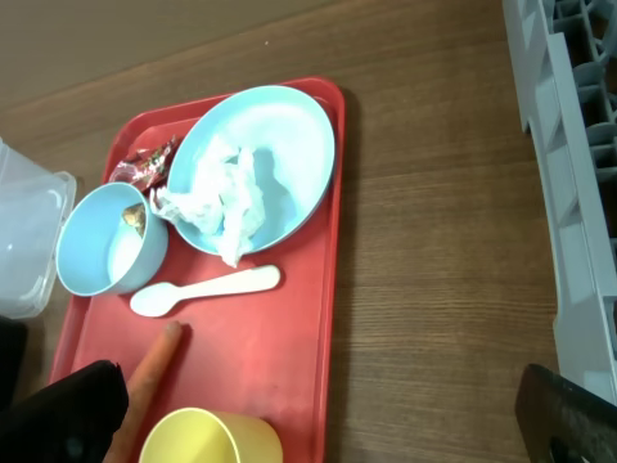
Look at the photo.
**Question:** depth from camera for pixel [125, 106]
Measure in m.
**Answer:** 0.556

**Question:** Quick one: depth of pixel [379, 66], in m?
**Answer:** 0.416

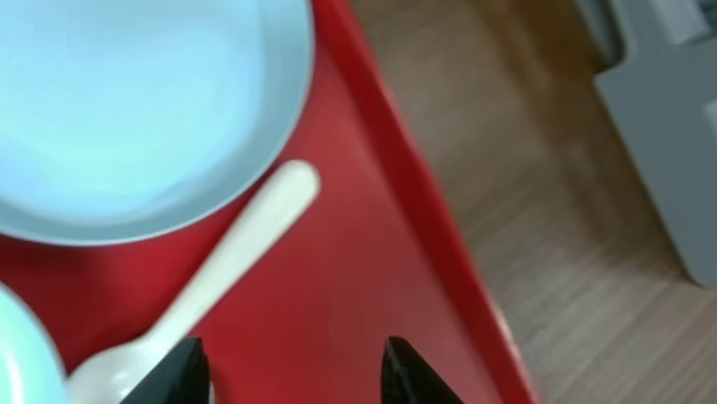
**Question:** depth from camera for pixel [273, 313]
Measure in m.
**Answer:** 0.259

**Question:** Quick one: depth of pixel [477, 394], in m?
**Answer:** 0.311

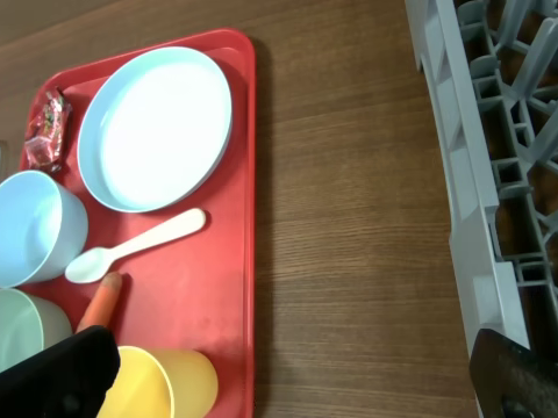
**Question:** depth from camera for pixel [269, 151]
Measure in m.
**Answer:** 0.361

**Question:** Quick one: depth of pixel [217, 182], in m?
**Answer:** 0.368

